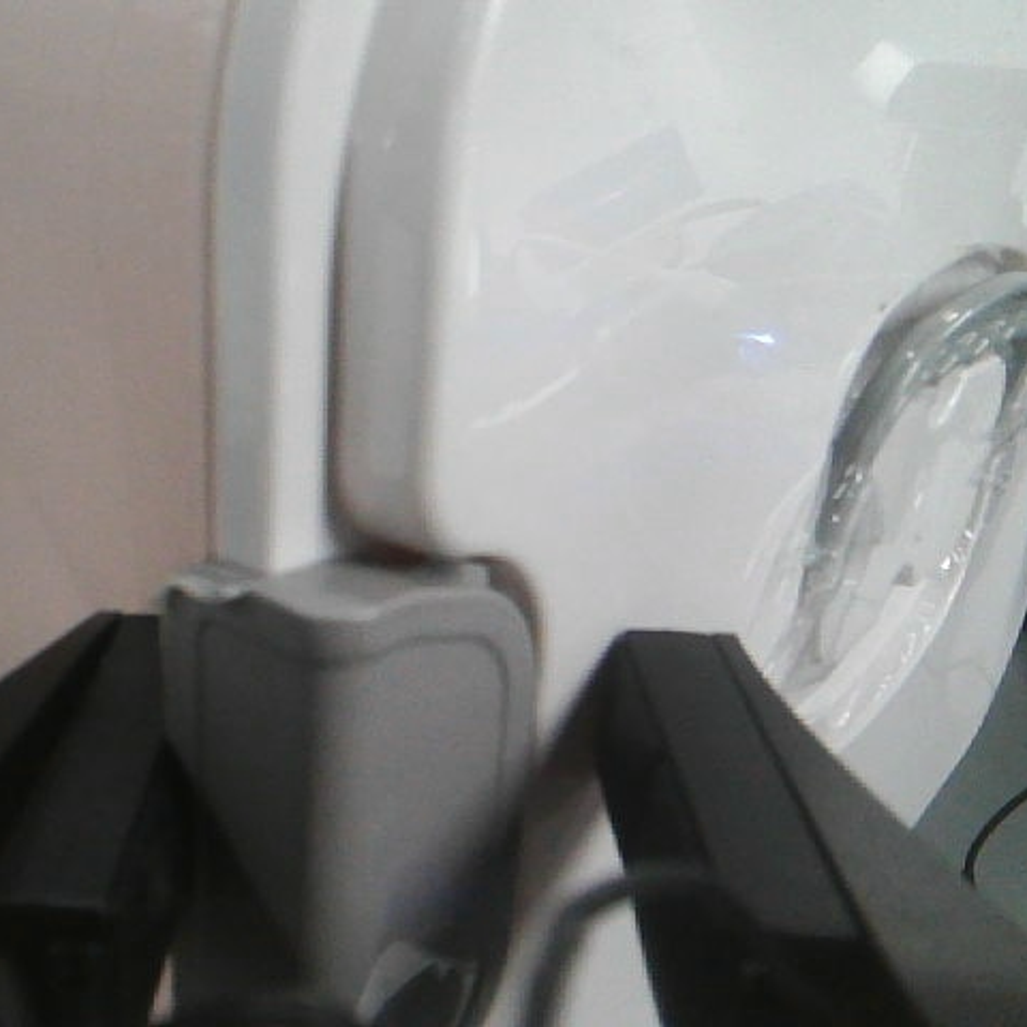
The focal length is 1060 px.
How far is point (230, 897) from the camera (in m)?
0.097
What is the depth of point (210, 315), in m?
0.087
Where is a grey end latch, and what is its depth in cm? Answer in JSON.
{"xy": [347, 700], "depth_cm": 8.4}
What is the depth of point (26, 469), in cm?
11.3
